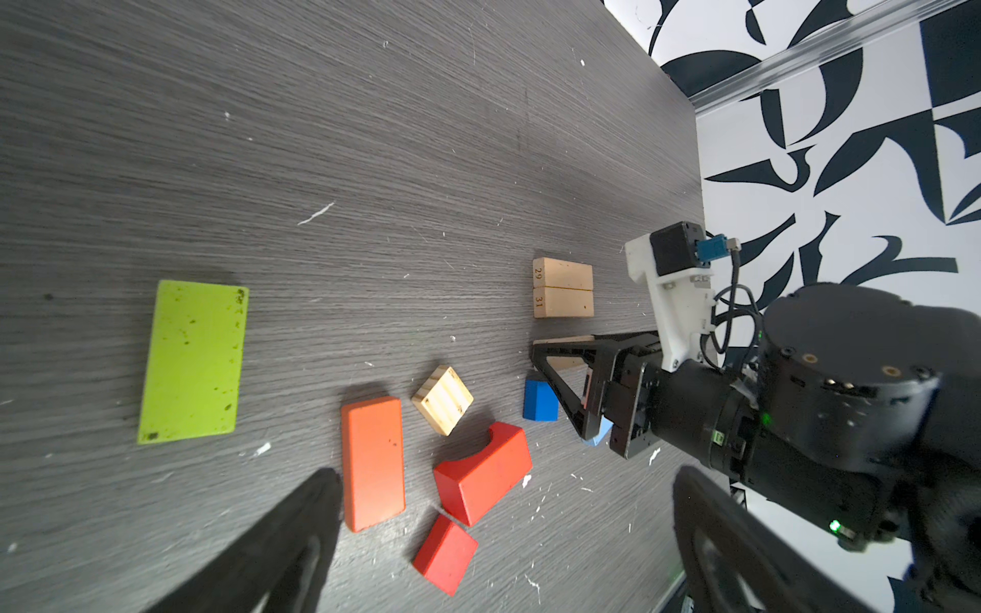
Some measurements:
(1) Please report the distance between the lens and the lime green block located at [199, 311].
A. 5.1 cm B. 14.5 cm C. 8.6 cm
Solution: B
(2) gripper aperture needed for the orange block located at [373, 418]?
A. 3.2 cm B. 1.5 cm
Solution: A
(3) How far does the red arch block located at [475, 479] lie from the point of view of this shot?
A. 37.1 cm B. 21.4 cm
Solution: B
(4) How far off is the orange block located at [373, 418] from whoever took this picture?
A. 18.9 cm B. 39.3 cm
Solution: A
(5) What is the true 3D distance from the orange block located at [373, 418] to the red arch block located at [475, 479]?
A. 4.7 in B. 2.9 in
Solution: B
